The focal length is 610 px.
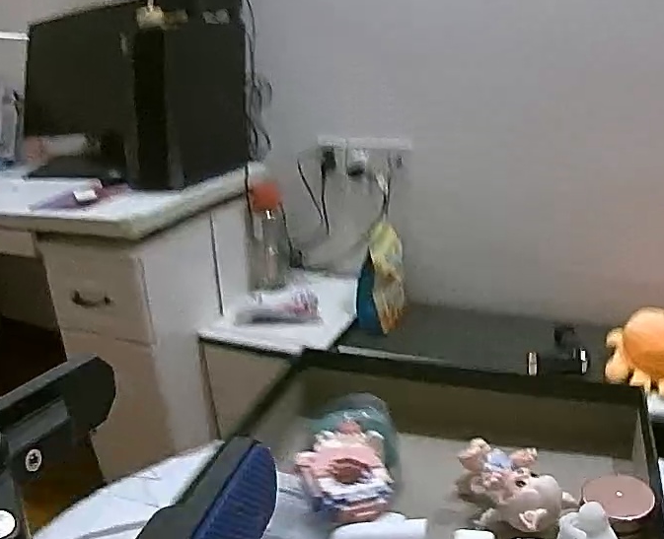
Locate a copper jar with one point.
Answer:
(619, 499)

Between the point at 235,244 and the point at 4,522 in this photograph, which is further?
the point at 235,244

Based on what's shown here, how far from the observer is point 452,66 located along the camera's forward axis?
129.8 centimetres

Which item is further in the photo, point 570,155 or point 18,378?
point 18,378

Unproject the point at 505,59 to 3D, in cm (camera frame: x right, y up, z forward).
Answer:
(36.4, 46.6, 124.4)

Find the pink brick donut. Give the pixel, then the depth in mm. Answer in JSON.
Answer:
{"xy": [349, 483], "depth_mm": 353}

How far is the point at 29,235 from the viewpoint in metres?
1.236

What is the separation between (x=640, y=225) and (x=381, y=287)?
1.971ft

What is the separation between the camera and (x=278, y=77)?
1482mm

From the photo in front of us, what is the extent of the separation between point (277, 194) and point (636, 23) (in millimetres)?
911

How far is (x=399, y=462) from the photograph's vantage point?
43.7 centimetres

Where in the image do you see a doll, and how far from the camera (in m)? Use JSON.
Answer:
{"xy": [512, 483], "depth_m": 0.350}

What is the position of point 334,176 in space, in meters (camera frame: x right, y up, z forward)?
(0.004, 0.225, 1.484)

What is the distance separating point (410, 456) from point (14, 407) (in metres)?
0.367

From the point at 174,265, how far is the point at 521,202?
773 millimetres

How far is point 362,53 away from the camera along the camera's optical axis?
1.375 metres

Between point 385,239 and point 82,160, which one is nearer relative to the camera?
point 385,239

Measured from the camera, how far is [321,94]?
4.754 ft

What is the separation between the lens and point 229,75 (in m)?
1.377

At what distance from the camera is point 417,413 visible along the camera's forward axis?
475 millimetres
